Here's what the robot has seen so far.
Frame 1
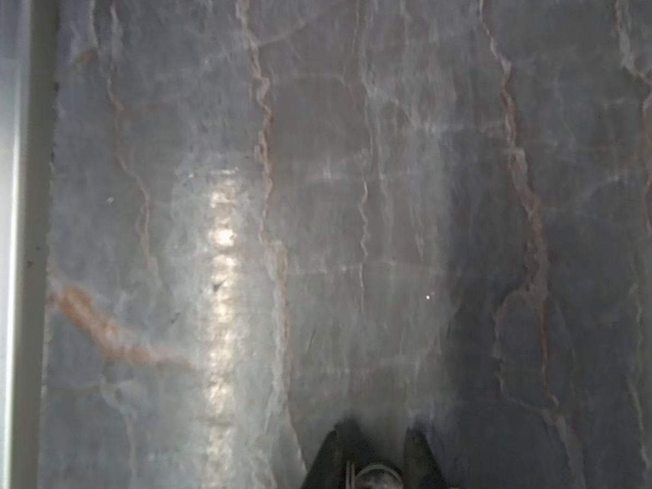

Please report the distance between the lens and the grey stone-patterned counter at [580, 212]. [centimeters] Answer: about 9.5 centimetres
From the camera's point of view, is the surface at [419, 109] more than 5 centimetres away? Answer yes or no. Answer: yes
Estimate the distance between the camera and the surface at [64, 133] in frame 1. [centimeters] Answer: about 10.8 centimetres
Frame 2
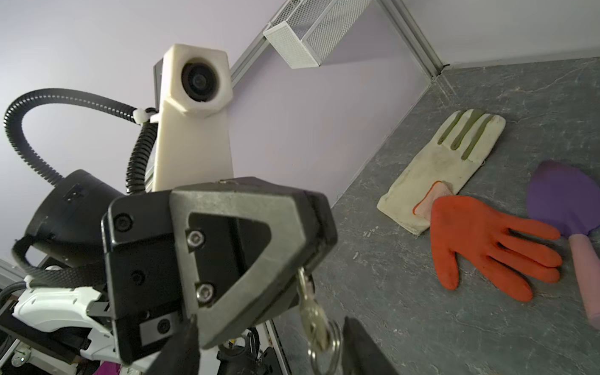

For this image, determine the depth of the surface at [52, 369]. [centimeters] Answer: about 34.7 centimetres
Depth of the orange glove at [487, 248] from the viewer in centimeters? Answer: about 41.8 centimetres
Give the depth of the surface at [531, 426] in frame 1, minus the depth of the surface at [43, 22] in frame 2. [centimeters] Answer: -38.6 centimetres
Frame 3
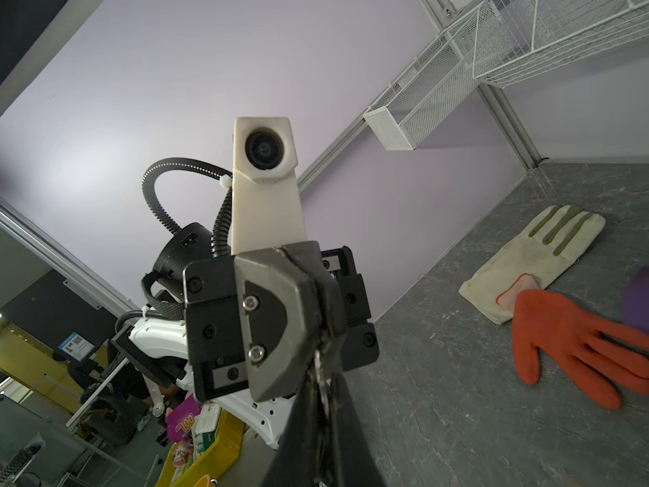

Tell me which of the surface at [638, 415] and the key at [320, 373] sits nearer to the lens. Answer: the key at [320, 373]
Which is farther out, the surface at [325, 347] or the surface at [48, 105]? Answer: the surface at [48, 105]
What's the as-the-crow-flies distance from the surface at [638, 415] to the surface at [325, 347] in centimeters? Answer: about 42.9 centimetres
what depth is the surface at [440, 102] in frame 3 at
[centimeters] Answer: about 53.2 centimetres
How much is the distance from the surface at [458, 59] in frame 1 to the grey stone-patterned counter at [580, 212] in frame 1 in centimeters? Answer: about 5.3 centimetres
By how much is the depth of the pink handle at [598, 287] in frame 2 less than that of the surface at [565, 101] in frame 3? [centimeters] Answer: 25.0 centimetres
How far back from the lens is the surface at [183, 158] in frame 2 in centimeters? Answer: about 14.9 centimetres
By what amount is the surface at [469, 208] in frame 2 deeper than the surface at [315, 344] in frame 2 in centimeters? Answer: about 38.1 centimetres
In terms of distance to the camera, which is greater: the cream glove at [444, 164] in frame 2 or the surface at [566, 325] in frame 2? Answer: the cream glove at [444, 164] in frame 2
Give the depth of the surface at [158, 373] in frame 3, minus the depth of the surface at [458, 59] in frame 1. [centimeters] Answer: 31.2 centimetres
